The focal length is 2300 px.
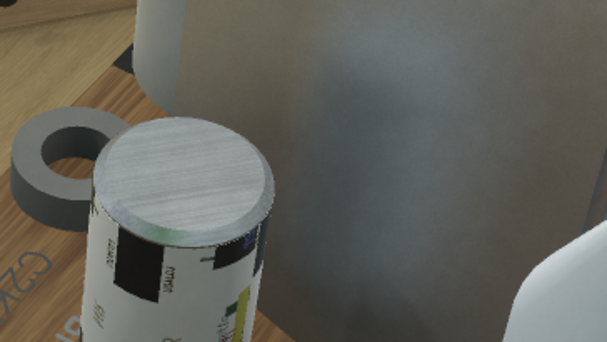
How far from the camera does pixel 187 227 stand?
81.5 cm

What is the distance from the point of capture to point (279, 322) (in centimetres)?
94.8

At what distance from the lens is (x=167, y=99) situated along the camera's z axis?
1.03 metres

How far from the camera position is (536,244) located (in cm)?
80.5

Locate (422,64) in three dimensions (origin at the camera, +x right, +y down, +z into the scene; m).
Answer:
(0.042, -0.037, 0.805)

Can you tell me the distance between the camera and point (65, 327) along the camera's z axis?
93.6cm

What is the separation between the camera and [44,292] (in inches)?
37.31

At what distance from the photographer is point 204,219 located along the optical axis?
0.82 metres

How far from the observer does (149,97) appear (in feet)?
3.40

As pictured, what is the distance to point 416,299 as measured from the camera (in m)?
0.87
